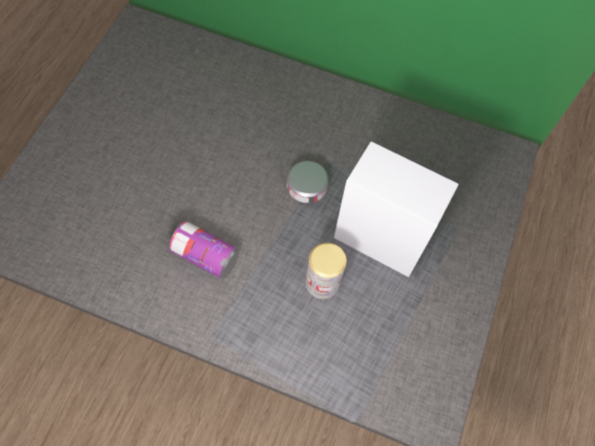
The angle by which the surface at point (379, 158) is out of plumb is 90°.
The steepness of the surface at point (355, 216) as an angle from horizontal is 90°.
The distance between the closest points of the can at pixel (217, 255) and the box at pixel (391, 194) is 8 inches.
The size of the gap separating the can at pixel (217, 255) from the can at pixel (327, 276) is 5 inches.
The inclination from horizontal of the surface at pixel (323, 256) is 0°.
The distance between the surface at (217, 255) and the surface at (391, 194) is 14 inches.
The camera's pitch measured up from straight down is 26°.
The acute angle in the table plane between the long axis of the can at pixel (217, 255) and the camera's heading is 66°.
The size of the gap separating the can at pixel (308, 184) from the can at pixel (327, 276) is 6 inches.
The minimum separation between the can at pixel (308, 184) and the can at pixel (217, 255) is 7 inches.
